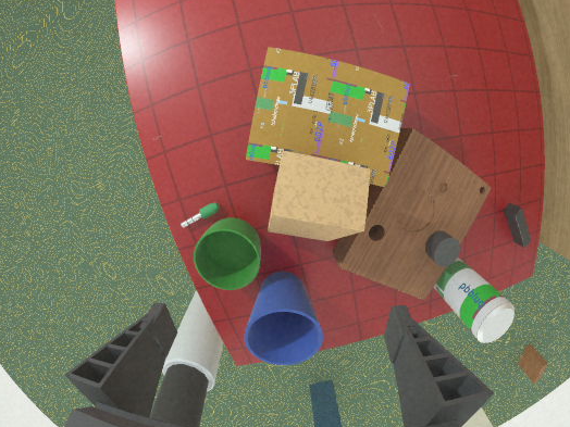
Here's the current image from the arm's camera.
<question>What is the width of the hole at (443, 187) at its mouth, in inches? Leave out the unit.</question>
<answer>0.5</answer>
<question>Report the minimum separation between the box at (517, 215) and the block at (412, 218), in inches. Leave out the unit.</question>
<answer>3.2</answer>
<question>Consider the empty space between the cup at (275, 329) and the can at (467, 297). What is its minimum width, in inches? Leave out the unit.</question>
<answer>6.1</answer>
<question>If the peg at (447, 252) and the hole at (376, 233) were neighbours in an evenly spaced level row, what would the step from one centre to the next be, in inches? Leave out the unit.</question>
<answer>3.1</answer>
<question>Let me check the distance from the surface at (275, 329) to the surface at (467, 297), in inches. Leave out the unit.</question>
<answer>8.7</answer>
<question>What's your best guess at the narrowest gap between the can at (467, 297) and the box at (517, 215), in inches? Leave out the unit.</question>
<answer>4.1</answer>
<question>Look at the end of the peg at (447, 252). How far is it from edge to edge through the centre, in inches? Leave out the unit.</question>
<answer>1.4</answer>
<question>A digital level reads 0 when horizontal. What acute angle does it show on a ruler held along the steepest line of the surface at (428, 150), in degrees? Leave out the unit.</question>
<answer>0</answer>
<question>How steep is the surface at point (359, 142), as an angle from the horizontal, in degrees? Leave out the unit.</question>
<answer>0</answer>
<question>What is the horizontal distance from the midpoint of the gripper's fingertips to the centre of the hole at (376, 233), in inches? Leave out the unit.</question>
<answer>4.0</answer>
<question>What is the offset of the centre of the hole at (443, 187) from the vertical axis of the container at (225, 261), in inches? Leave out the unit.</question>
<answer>9.4</answer>
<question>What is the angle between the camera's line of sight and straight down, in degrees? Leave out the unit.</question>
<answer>17</answer>
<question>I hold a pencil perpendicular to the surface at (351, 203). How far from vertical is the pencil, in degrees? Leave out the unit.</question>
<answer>27</answer>
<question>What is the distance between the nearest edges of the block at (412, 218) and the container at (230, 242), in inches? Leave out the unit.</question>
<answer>3.3</answer>
